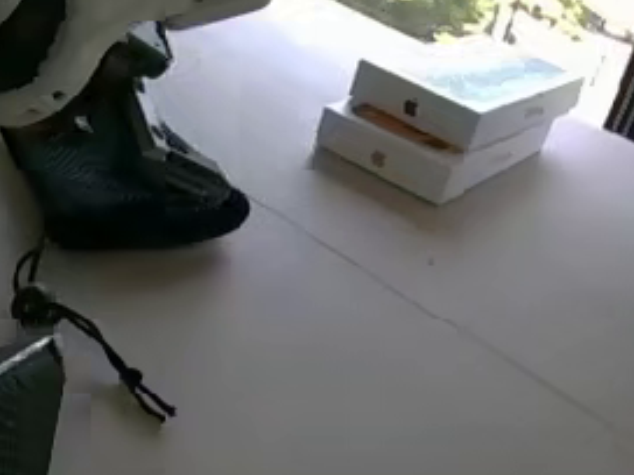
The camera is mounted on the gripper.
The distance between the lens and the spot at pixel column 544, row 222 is 561 millimeters.
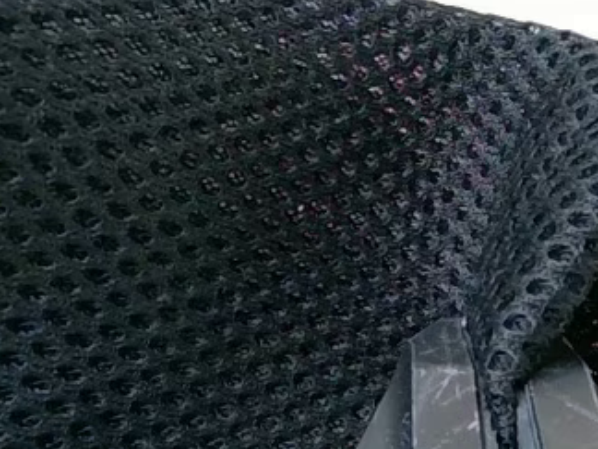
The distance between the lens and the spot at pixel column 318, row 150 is 102 millimeters.
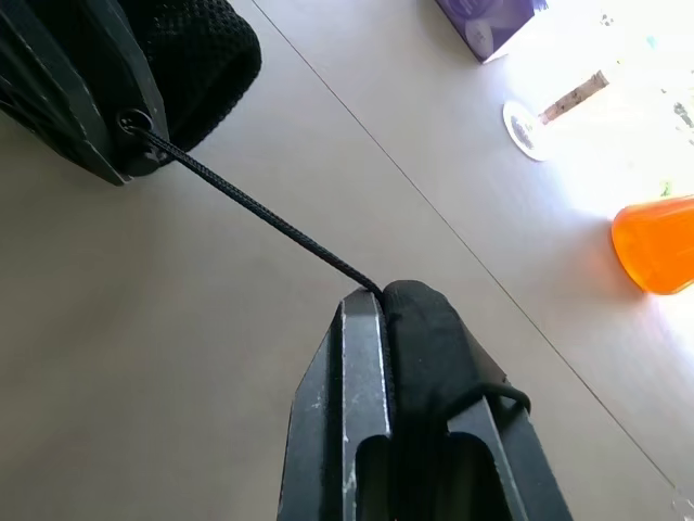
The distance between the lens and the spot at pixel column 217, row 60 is 139 millimeters.
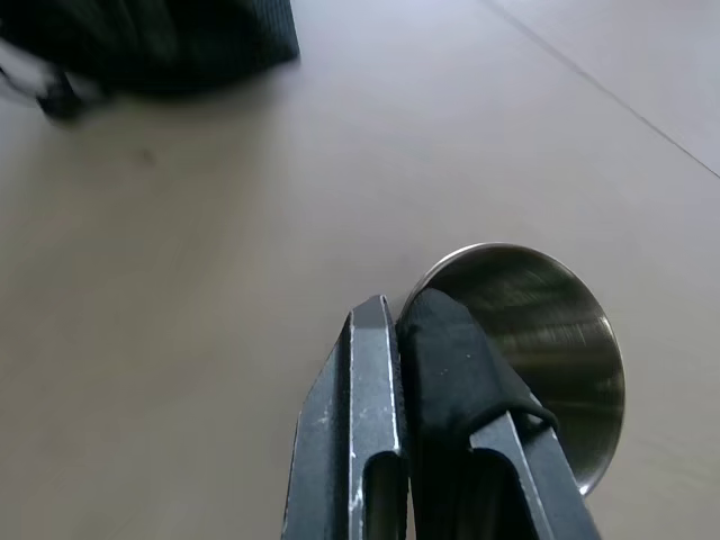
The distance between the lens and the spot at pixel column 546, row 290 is 151 millimeters.
